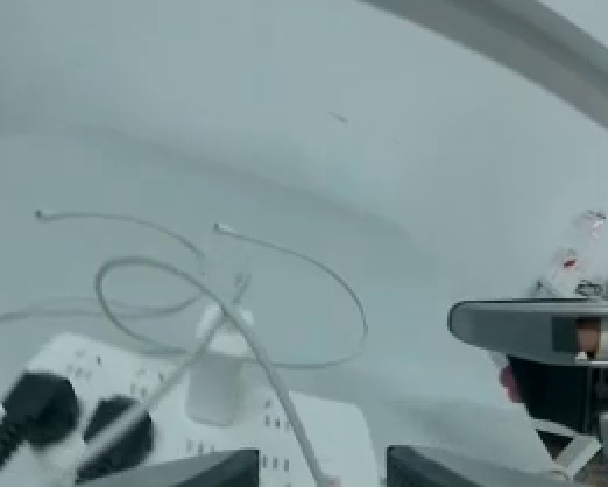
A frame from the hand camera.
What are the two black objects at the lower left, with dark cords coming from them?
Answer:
Electrical plugs
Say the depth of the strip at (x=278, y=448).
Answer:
The camera is 19.0 cm from the strip at (x=278, y=448).
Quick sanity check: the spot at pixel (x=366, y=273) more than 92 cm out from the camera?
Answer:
no
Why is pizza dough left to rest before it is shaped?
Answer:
So it rises and stretches easily
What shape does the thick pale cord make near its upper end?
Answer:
It curves round into a loop.
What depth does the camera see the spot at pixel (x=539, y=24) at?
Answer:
I'd say 82.6 cm.
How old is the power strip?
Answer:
I can't tell its age from the photo.
